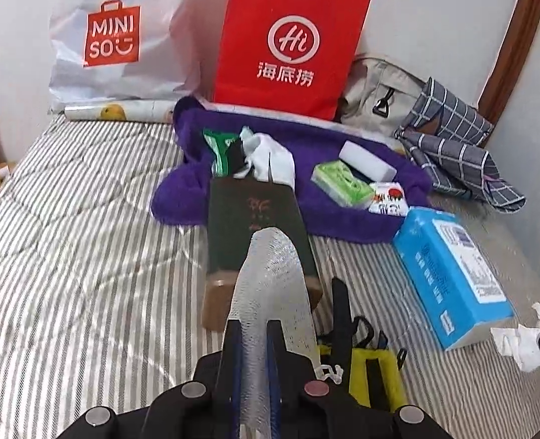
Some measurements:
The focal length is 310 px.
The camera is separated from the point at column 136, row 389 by 7 inches.
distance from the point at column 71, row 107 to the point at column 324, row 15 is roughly 17 inches
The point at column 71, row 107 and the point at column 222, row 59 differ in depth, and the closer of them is the point at column 71, row 107.
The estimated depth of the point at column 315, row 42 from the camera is 18 inches.
